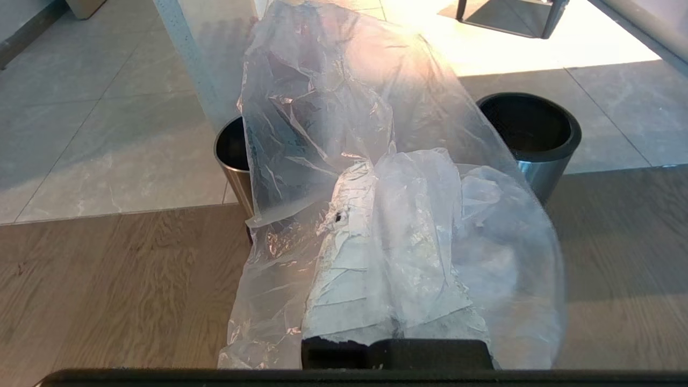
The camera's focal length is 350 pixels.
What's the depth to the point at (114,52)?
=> 165.3 cm.
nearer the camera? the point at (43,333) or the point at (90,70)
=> The point at (43,333).
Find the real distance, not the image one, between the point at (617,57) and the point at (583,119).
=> 49.5 cm.
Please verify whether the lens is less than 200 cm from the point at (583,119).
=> Yes.
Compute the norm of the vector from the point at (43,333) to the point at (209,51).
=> 73.2 cm.
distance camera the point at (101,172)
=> 111.0 cm.
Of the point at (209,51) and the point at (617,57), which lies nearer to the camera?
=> The point at (209,51).
